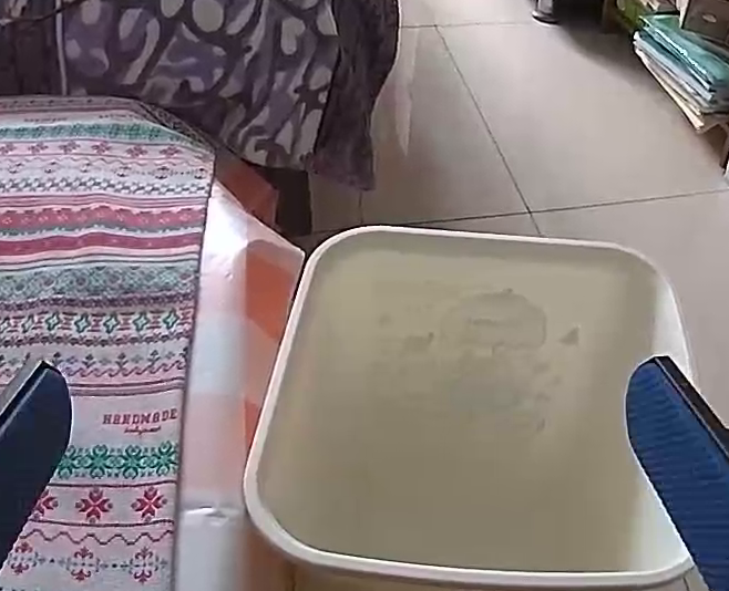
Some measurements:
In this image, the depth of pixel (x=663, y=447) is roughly 0.098 meters.
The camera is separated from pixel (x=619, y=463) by 0.434 meters.
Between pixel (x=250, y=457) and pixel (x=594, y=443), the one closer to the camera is pixel (x=250, y=457).
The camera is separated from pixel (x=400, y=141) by 0.977 meters.
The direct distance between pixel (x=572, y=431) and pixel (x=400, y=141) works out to 0.582 meters.
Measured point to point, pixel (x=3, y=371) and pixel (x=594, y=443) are 0.404 meters apart.
